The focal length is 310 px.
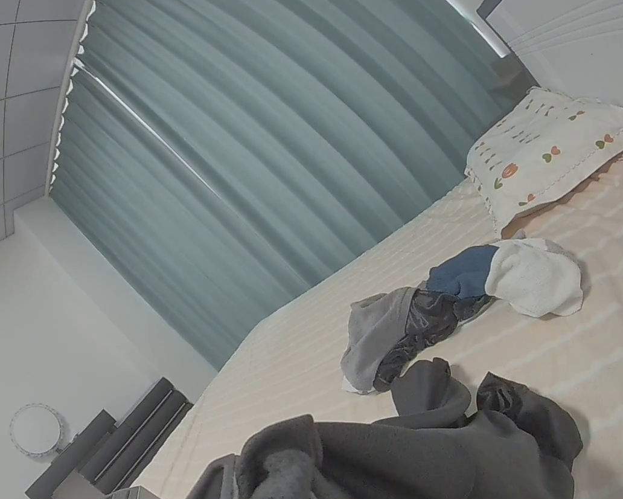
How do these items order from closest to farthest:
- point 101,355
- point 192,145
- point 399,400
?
point 399,400
point 192,145
point 101,355

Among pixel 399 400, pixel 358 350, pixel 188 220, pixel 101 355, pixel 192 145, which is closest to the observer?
pixel 399 400

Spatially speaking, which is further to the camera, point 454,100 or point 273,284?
point 273,284

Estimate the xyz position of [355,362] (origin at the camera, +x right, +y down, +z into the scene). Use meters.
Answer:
(0.094, 0.224, 0.611)

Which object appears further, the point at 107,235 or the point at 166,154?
the point at 107,235

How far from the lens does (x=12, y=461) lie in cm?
149.6

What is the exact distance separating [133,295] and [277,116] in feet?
7.560

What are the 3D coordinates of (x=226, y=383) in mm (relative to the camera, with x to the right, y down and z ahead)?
(-404, 657, 1399)

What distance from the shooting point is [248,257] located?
2228mm

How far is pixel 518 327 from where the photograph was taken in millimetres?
480

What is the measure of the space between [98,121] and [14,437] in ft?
9.443

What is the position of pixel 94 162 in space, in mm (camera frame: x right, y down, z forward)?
(-1832, -826, 2280)

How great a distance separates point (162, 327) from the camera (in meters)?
2.867

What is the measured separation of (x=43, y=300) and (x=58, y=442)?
1.478 m

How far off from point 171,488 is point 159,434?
6.360 ft

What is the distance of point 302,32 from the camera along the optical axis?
4.838 feet

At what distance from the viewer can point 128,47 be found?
1.718 meters

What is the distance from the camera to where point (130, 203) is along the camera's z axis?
7.756ft

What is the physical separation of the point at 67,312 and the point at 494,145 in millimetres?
3630

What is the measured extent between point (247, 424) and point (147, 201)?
2.044m

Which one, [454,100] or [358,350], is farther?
[454,100]

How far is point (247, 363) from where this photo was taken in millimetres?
1428

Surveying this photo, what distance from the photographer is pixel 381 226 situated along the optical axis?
183.1cm
